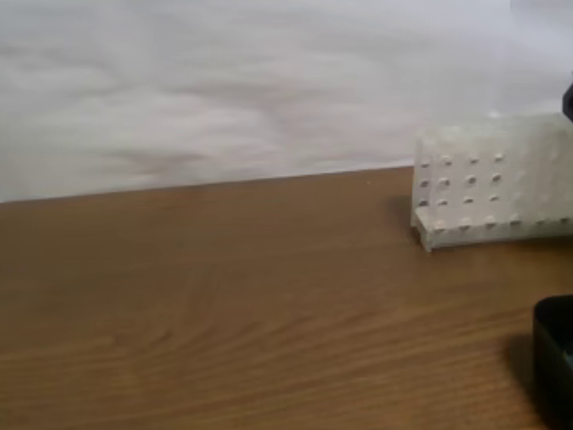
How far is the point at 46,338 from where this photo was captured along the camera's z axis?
0.41 meters

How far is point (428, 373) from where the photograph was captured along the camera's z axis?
0.35 meters

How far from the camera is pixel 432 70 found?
610mm

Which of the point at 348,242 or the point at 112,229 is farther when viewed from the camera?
the point at 112,229

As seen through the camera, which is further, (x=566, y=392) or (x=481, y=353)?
(x=481, y=353)

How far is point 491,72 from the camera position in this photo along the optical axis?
24.31 inches

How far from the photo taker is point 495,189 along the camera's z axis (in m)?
0.47

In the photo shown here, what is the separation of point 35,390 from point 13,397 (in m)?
0.01

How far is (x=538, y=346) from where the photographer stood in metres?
0.33

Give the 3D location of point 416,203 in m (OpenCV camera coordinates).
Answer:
(0.111, -0.009, 0.488)

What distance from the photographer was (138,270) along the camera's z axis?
48.3cm

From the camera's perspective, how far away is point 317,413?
32.7 cm

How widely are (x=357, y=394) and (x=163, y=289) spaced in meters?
0.19

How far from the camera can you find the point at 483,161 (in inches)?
17.92

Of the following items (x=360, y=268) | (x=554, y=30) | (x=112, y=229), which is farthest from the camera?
(x=554, y=30)

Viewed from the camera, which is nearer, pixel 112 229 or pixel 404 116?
pixel 112 229

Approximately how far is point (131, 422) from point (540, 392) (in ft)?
0.80

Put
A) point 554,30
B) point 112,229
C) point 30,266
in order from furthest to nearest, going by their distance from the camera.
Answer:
point 554,30, point 112,229, point 30,266

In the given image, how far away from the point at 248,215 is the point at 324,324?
189 millimetres

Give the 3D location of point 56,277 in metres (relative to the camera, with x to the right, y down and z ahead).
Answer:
(-0.197, 0.053, 0.478)

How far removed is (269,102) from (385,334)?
0.31 metres

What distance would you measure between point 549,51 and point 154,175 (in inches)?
17.51

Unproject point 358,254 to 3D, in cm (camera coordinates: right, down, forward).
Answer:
(6.2, 3.4, 48.8)
